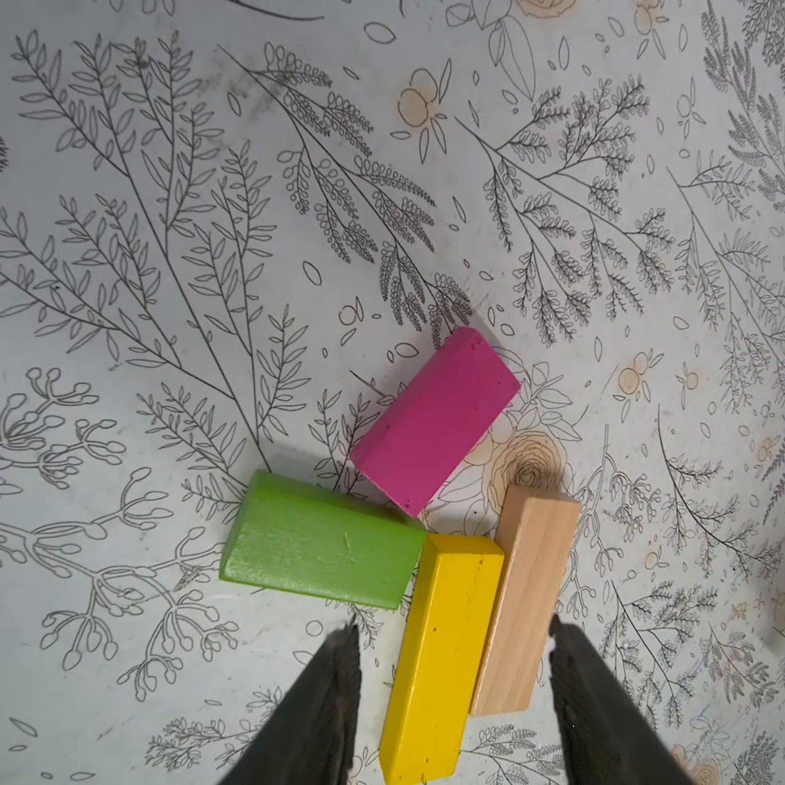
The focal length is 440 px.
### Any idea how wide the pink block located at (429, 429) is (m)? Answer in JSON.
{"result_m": 0.031}

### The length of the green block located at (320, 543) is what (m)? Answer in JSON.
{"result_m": 0.062}

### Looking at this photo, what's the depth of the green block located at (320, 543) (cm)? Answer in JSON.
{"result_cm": 14.4}

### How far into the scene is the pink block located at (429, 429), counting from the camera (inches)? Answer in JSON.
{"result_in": 6.1}

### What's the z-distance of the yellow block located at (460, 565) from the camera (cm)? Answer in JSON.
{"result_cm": 16.9}

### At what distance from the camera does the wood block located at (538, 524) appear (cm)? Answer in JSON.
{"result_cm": 18.0}

